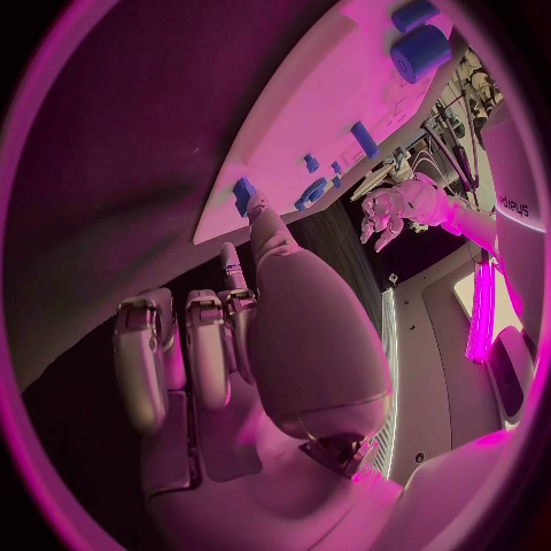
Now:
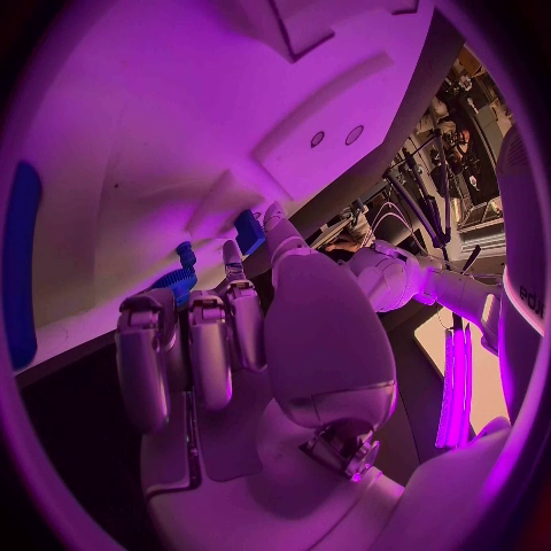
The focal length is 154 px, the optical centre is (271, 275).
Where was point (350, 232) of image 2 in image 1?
[393, 178]
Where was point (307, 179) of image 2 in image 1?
[377, 138]
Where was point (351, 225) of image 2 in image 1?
[394, 171]
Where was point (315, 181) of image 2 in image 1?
[379, 139]
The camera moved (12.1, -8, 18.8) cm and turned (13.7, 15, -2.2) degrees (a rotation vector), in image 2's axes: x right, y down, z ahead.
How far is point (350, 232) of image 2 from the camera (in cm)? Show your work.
Same point in image 1: (393, 178)
Lens distortion: too large to triangulate
Depth by eye ≈ 150.7 cm
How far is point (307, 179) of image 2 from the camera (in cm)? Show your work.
Same point in image 1: (377, 138)
Lens distortion: too large to triangulate
Depth by eye ≈ 14.1 cm
